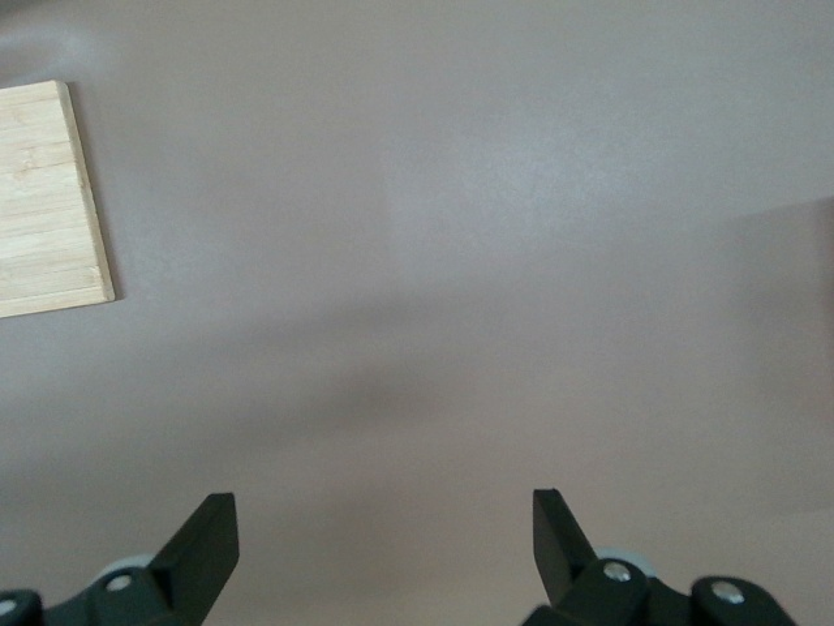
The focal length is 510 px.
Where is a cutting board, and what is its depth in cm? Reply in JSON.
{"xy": [54, 261], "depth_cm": 55.5}
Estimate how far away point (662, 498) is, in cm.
56.5
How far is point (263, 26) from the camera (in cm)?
52.1
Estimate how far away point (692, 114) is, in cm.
50.5
